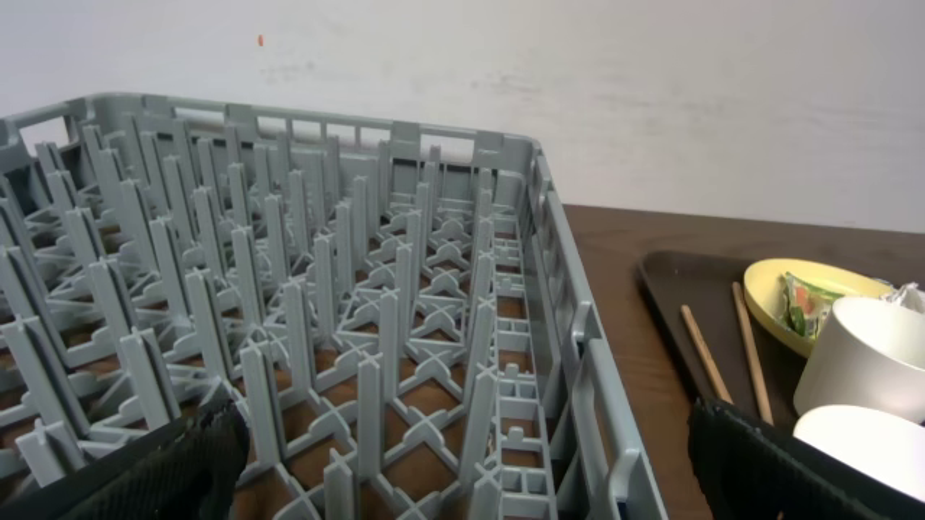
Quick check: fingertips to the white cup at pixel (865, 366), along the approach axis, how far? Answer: about 15.1 centimeters
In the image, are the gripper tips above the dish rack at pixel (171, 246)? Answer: no
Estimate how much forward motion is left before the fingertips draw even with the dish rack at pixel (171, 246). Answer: about 21.2 centimeters
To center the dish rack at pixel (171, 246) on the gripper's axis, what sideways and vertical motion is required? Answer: 19.6 centimeters left, 5.6 centimeters down
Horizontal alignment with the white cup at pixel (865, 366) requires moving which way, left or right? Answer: right
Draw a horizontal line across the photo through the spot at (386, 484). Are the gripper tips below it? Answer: no
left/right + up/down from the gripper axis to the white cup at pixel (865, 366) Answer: 23.8 centimeters right, 10.6 centimeters down
